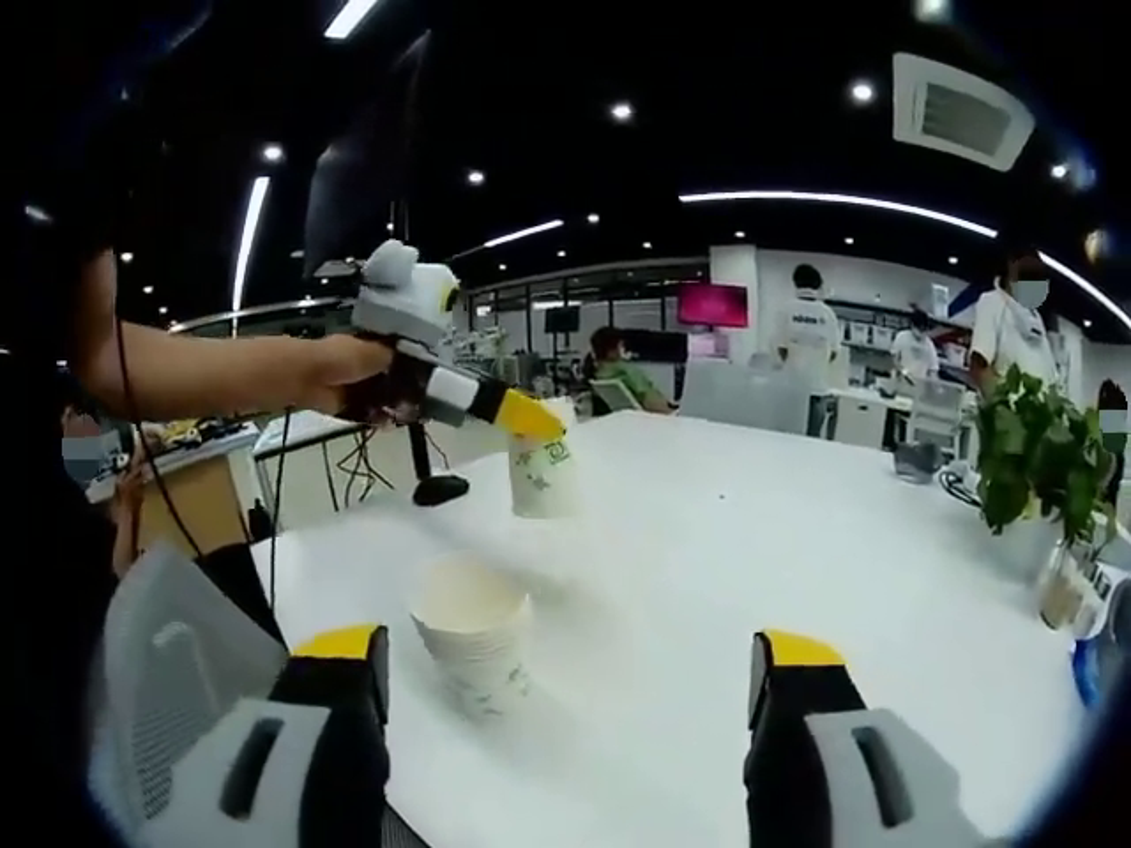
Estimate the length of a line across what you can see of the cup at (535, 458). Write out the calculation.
Actual size ≈ 4.9 cm
Endpoints: (510, 460), (573, 457)
Size in the image = √((573 - 510)² + (460 - 457)²) = 63 px
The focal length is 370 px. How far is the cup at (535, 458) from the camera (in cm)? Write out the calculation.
Distance = focal length × actual size / size in the image = 370 × 4.9 / 63 = 28.8 cm
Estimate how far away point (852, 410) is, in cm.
209.7
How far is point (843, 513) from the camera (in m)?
0.499
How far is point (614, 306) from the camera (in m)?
5.315
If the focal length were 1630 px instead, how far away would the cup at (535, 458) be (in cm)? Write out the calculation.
Distance = focal length × actual size / size in the image = 1630 × 4.9 / 63 = 126.8 cm
